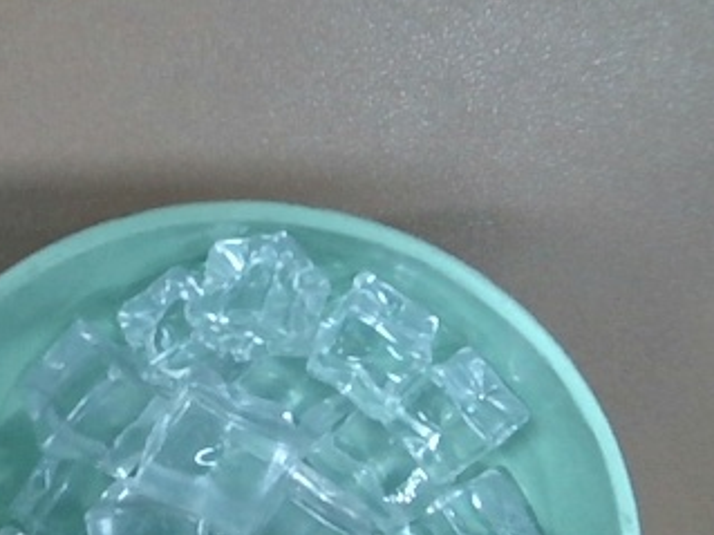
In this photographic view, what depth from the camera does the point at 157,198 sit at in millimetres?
184

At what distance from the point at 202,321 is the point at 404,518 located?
0.178 ft

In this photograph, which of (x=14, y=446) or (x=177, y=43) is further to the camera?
(x=177, y=43)

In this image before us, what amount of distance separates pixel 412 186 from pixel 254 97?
0.126 ft

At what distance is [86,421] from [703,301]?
5.25 inches

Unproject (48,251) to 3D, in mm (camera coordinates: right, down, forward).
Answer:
(-49, -2, 133)

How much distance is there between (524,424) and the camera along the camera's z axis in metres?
0.16

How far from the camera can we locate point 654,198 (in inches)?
7.52

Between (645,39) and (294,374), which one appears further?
(645,39)

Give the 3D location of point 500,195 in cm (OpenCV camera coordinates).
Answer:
(3.0, -1.5, 18.9)

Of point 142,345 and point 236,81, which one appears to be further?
point 236,81

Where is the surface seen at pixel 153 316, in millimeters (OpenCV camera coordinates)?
(-38, 9, 157)

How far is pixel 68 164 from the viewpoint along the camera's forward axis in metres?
0.18

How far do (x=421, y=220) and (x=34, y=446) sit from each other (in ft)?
0.30

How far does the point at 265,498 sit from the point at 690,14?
13.0 cm

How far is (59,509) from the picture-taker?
0.16 metres

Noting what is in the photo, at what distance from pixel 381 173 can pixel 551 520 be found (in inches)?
3.07

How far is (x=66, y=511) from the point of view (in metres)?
0.16

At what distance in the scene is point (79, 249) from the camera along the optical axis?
13.4 centimetres

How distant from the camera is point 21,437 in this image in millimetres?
160

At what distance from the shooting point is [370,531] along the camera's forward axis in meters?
0.16
